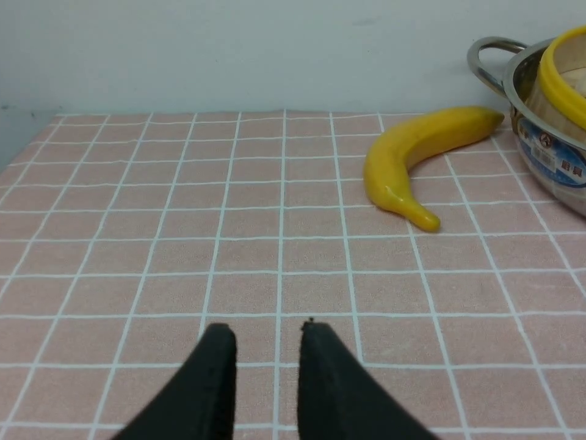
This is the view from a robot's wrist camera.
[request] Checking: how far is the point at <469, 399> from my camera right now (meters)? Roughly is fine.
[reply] roughly 0.27 m
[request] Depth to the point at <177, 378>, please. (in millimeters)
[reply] roughly 89 mm
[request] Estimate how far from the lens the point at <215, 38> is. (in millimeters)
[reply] roughly 480 mm
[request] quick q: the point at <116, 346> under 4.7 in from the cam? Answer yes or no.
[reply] no
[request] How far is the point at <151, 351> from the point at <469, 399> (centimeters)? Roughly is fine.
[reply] roughly 16 cm
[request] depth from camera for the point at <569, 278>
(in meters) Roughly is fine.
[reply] roughly 0.34 m
